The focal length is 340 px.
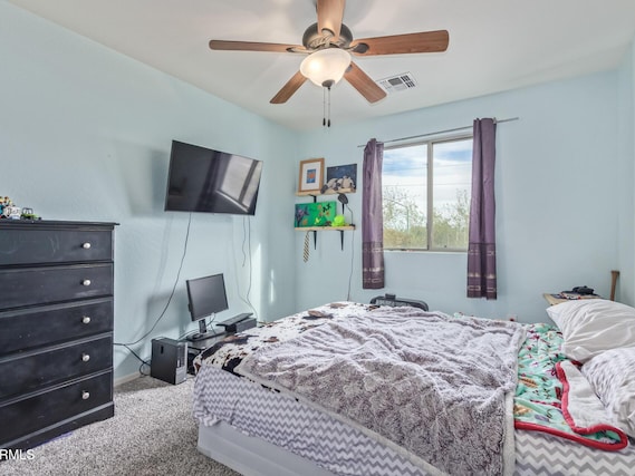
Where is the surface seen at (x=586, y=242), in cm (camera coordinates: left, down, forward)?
(-231, 4, 296)

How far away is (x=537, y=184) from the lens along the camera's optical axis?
123 inches

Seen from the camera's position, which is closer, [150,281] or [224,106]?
[150,281]

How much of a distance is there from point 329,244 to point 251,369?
9.28 feet

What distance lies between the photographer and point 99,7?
2.10 meters

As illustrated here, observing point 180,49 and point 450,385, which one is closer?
point 450,385

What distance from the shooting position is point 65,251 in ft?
6.53

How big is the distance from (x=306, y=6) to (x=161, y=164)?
179cm

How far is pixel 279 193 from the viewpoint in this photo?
4310 millimetres

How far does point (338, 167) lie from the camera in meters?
4.21

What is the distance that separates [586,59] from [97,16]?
3571mm

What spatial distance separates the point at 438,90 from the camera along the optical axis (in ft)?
10.6

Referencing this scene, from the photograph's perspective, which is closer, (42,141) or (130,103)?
(42,141)

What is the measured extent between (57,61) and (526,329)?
3596mm

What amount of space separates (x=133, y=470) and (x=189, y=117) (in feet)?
9.11

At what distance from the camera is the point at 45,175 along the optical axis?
7.46 feet

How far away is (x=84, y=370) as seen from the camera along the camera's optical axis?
2076 mm

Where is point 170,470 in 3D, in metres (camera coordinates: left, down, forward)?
(0.74, 1.17, 1.70)

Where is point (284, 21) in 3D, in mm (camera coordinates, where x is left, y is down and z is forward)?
(219, -1407, 2210)

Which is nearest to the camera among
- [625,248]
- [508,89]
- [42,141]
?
[42,141]

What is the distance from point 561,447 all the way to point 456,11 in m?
2.31

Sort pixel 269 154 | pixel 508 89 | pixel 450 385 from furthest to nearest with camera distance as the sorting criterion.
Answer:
pixel 269 154 → pixel 508 89 → pixel 450 385

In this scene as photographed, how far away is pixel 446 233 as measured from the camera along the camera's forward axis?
3617 mm
